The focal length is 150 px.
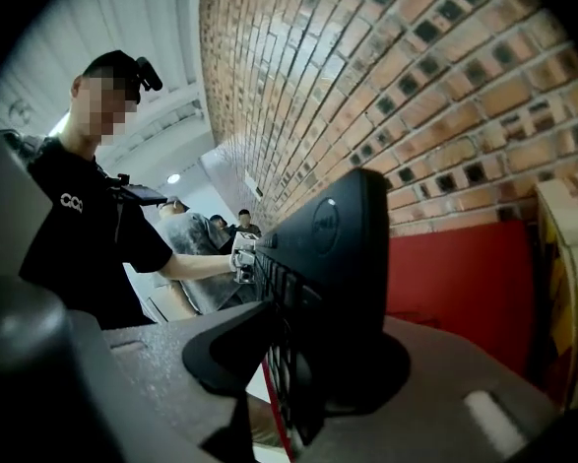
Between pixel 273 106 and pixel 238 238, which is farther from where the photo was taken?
pixel 273 106

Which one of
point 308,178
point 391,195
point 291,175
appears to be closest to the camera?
point 391,195

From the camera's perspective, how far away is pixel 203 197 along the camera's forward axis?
4.688m

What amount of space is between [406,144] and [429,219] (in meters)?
0.233

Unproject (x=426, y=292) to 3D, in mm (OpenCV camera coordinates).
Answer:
(284, 129, 227)

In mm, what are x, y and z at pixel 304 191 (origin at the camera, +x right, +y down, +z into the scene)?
(89, -228, 830)

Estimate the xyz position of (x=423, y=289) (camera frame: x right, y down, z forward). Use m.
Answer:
(0.286, 0.126, 0.238)

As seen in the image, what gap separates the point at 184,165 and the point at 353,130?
91.49 inches

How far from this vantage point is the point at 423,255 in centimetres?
31.0

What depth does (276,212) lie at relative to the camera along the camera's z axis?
1488mm

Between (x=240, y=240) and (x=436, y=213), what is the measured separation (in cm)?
59.3

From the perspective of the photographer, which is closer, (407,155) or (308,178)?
(407,155)

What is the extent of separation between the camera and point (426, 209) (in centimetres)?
33.3

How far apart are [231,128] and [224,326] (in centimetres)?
142.6

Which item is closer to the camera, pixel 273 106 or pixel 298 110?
pixel 298 110

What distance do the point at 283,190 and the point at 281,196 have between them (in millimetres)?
99

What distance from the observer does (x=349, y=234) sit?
1.86 inches

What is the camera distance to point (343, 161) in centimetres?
49.1

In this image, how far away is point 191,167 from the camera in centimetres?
460.4

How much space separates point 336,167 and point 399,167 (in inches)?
9.71

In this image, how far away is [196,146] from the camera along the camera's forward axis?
166.8 cm

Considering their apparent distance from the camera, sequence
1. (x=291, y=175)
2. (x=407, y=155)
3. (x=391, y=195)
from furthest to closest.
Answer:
1. (x=291, y=175)
2. (x=391, y=195)
3. (x=407, y=155)

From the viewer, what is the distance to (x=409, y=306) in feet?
0.770
